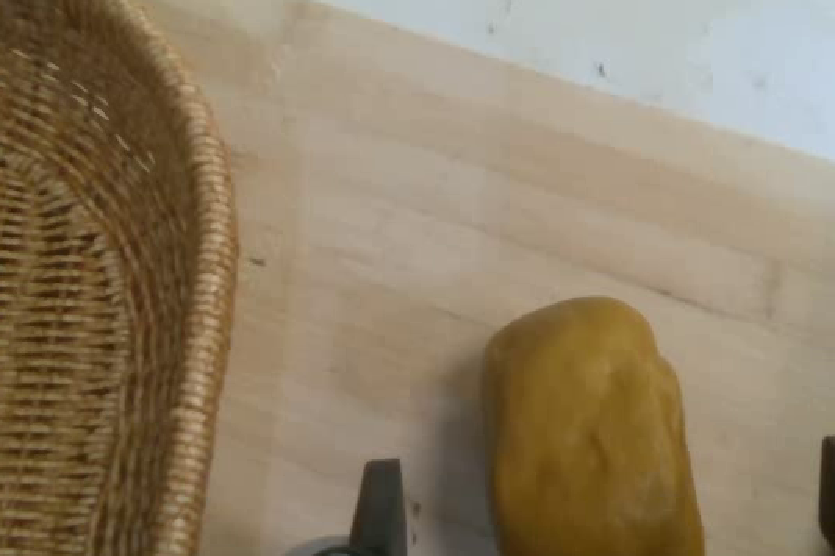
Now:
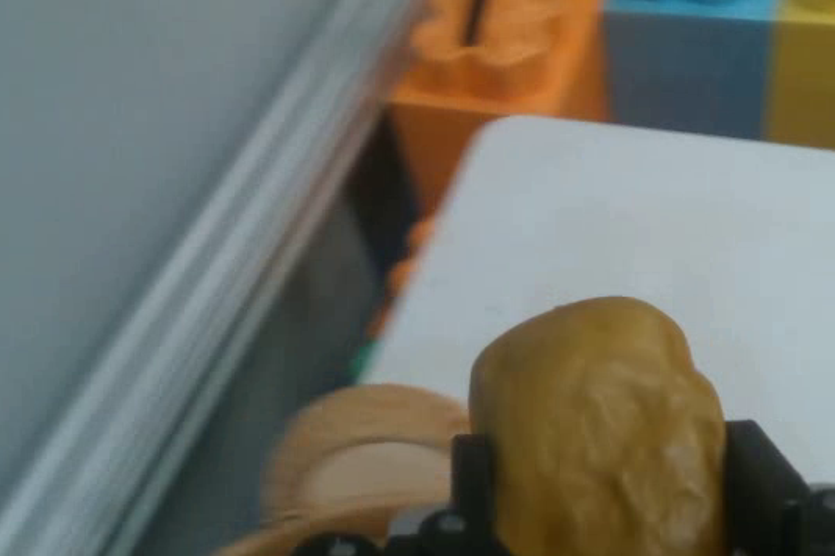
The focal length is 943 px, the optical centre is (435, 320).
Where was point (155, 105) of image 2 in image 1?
out of view
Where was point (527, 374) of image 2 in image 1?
moved
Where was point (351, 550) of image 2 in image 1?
on the gripper
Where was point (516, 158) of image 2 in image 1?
out of view
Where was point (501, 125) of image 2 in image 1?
out of view
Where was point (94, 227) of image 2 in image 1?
out of view
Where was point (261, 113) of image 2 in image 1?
out of view
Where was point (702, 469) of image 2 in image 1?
moved
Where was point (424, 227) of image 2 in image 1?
out of view
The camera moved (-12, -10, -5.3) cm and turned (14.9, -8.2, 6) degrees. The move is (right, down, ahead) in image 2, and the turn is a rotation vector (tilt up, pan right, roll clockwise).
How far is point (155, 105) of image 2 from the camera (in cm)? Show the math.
Match in image 1: out of view, so can't triangulate
Depth ~ 56.7 cm
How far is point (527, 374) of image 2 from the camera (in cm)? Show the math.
Match in image 1: it moved, so can't triangulate
Depth ~ 17.6 cm
